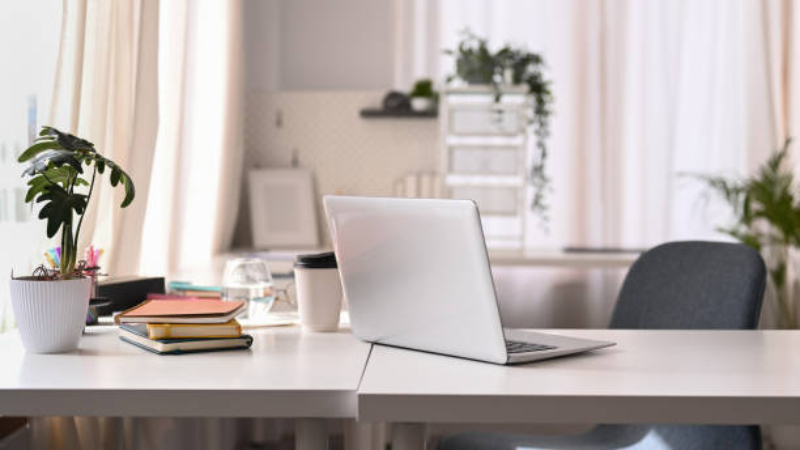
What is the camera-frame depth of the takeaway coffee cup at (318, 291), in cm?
157.2
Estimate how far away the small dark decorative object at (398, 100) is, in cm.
390.6
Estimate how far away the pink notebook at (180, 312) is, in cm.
141.6
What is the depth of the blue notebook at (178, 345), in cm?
138.2
